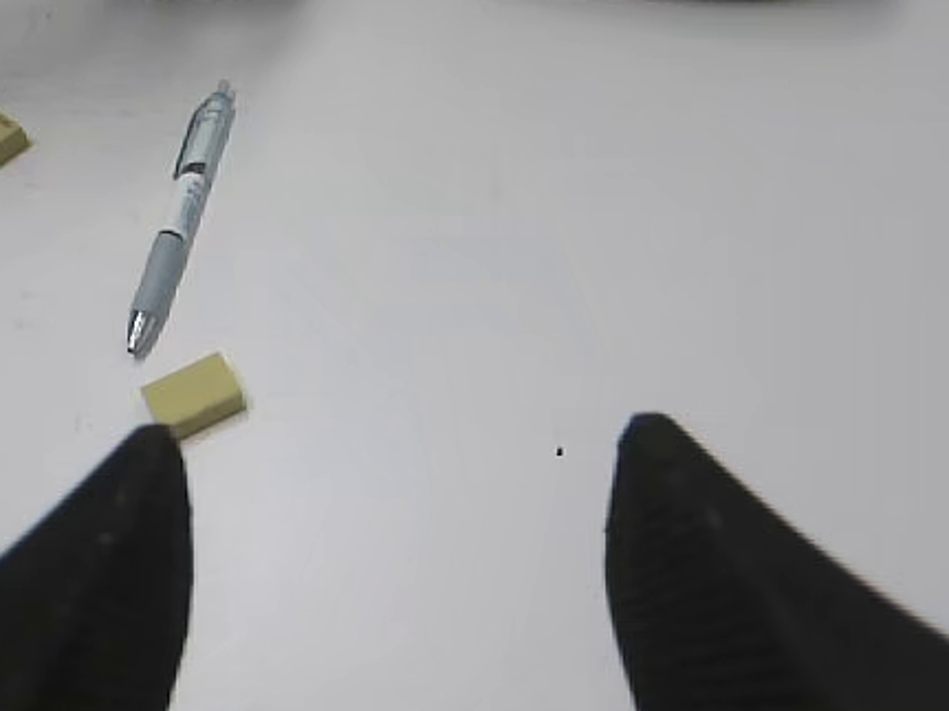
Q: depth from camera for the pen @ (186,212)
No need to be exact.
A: Close to 42 centimeters.
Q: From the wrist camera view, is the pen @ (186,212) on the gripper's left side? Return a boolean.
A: true
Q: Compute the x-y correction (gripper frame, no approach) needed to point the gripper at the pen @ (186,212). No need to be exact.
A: It's 8 centimeters to the left and 8 centimeters down in the gripper's frame.
